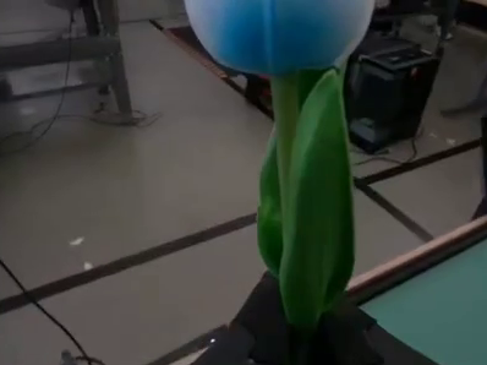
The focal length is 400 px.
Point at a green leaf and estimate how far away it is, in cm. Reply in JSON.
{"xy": [318, 257], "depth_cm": 7.8}
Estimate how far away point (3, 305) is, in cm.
156.8
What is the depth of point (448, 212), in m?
2.16
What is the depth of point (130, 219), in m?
1.99
